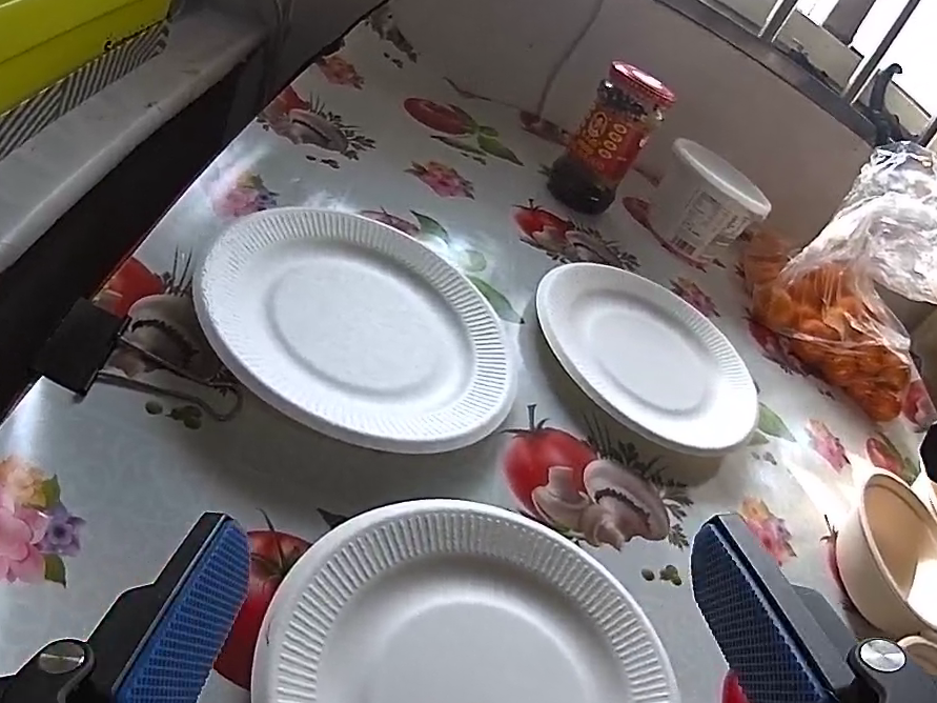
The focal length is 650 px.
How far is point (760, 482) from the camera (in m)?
0.404
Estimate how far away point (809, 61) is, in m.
0.669
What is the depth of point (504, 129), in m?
0.663
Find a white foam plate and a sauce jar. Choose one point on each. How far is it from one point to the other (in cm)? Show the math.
White foam plate: at (647, 358), depth: about 43.8 cm
Sauce jar: at (612, 135), depth: about 53.5 cm
Difference across the image: about 19.4 cm
Depth difference = 53.5 - 43.8 = 9.7 cm
Total distance = sqrt(difference across the image^2 + depth difference^2) = sqrt(19.4^2 + 9.7^2) = 21.7 cm
